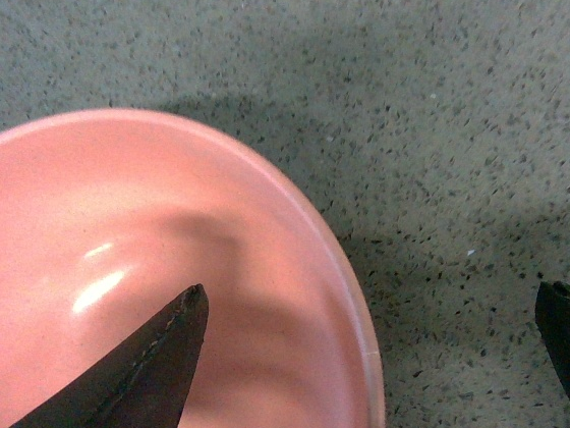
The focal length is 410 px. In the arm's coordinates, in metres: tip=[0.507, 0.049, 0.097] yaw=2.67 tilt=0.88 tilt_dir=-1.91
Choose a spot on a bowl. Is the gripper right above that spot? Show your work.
Bowl: at (144, 249)
Spot straight below the gripper: (358, 293)
Offset right in the image ≈ -0.077 m
Offset up in the image ≈ 0.019 m
Image right, in the arm's axes = (cos(yaw), sin(yaw)) = (cos(2.67), sin(2.67)) = (-0.891, 0.454)
Image up, in the arm's axes = (-sin(yaw), cos(yaw)) = (-0.454, -0.891)
Move = offset right · image right + offset up · image up = -0.077 · (-0.891, 0.454) + 0.019 · (-0.454, -0.891) = (0.060, -0.052) m
Goal = tip + move = (0.507, 0.049) + (0.060, -0.052) = (0.567, -0.003) m
Distance to move = √(0.060² + (-0.052)²) = 0.079 m
Lined up (within 0.02 m)? 0.079 ≥ 0.02, so no
